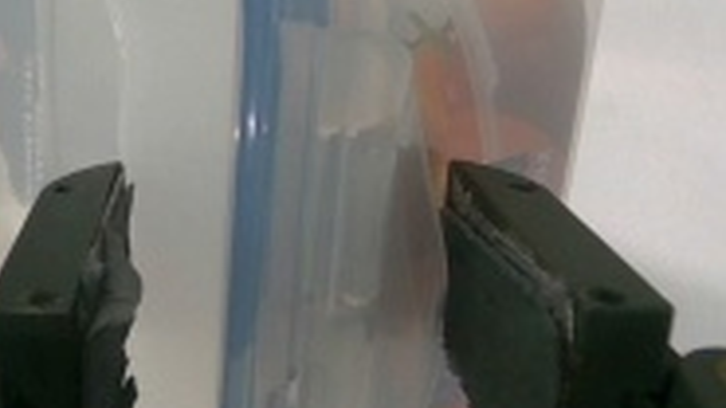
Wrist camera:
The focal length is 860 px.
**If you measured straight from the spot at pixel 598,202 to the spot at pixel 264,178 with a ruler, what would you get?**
approx. 13.7 cm

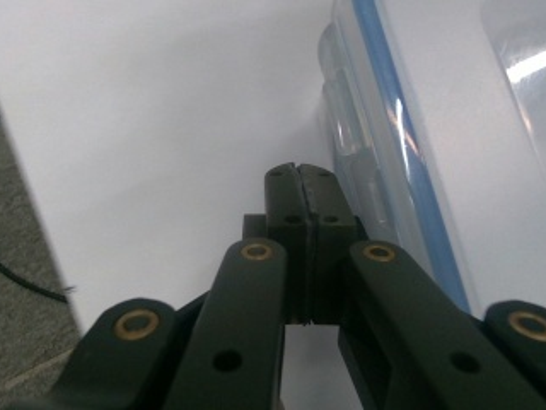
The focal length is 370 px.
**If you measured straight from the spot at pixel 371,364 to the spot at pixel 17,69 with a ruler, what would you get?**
approx. 17.2 cm

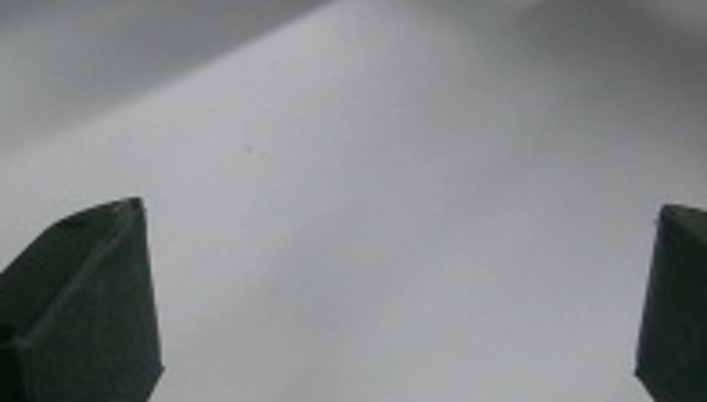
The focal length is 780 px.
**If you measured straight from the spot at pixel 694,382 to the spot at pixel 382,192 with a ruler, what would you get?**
approx. 11.3 cm

